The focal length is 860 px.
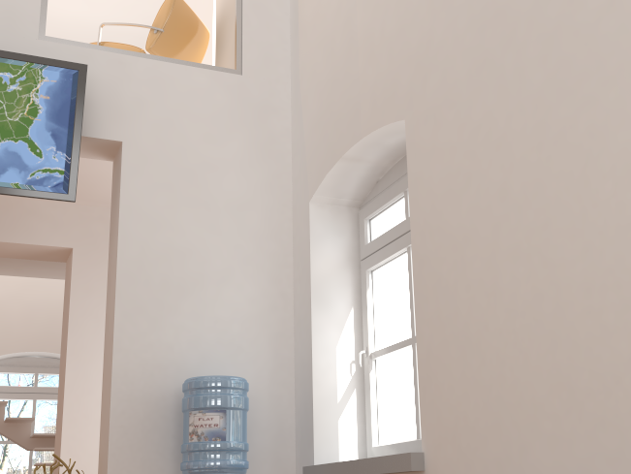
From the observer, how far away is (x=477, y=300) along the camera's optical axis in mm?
3502

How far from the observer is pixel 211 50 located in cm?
586

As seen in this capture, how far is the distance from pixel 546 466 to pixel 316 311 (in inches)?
95.6

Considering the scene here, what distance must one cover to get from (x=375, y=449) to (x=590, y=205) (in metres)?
2.54

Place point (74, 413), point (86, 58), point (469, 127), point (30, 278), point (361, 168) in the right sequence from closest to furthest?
point (469, 127) < point (361, 168) < point (86, 58) < point (74, 413) < point (30, 278)

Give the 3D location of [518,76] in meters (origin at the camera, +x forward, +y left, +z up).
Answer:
(3.38, -0.80, 0.64)

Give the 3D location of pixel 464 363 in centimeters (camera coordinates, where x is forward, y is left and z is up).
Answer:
(355, -62, -53)

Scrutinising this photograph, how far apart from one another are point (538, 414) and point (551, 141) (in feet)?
3.28

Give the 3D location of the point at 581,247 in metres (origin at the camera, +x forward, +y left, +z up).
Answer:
(2.92, -0.91, -0.04)

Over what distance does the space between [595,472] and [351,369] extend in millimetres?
2572

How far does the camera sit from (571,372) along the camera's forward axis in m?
2.90

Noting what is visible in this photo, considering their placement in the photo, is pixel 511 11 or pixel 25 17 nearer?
pixel 511 11

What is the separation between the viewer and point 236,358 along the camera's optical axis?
208 inches

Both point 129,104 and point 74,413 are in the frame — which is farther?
point 74,413

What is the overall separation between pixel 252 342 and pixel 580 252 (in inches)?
111

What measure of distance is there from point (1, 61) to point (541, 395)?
3.62 metres

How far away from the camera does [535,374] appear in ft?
10.1

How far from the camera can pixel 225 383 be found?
4761mm

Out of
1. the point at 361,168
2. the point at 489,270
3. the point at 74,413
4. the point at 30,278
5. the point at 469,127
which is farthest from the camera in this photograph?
the point at 30,278

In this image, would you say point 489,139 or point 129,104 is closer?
point 489,139

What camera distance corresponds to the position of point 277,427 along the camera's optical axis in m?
5.26

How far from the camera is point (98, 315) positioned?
24.6 feet

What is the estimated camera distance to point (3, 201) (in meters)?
7.48
